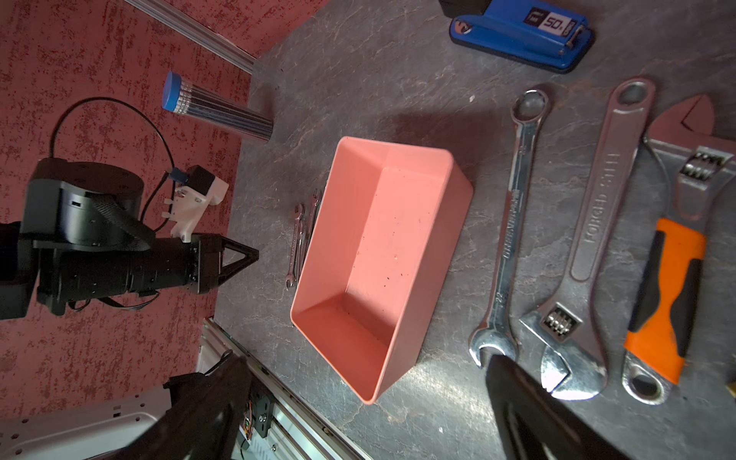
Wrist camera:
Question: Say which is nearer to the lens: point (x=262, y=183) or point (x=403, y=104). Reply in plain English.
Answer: Point (x=403, y=104) is closer.

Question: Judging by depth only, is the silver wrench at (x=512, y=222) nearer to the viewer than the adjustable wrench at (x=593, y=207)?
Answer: No.

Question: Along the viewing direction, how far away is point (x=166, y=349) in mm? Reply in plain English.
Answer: It's 698 mm away.

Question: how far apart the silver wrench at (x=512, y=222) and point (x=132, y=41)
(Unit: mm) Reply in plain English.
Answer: Close to 869 mm.

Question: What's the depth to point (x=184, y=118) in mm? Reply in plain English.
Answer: The camera is 689 mm from point (x=184, y=118).

